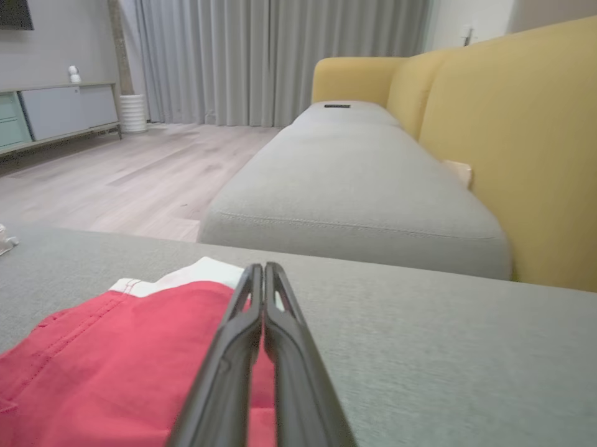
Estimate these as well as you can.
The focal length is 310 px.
the point at <78, 174> observed depth (m) ... 1.80
farthest of the point at <43, 370> and the long grey sofa seat seen at <352, 187> ... long grey sofa seat seen at <352, 187>
the folded garment seen at <110, 360> distance to camera (m) ... 0.14
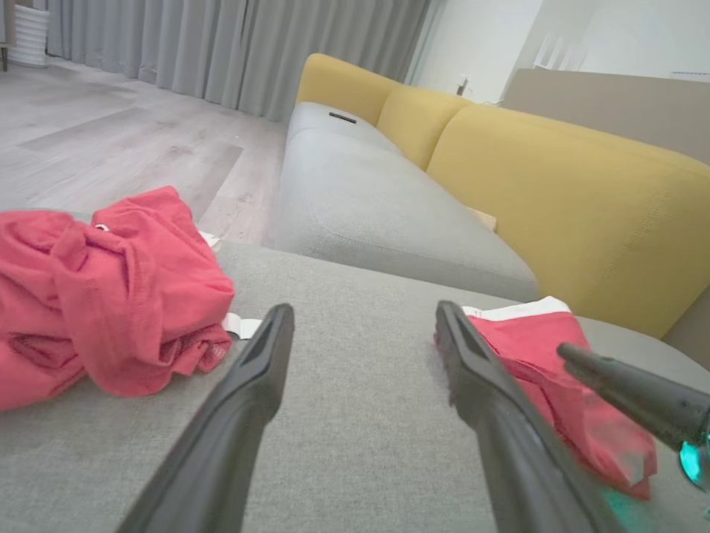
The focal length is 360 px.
the grey sofa seat seen at <370, 207> observed depth (m) ... 0.76
farthest of the crumpled garment seen at <75, 296> and the point at <623, 128> ... point at <623, 128>
the point at <302, 175> distance to camera (m) ... 0.95
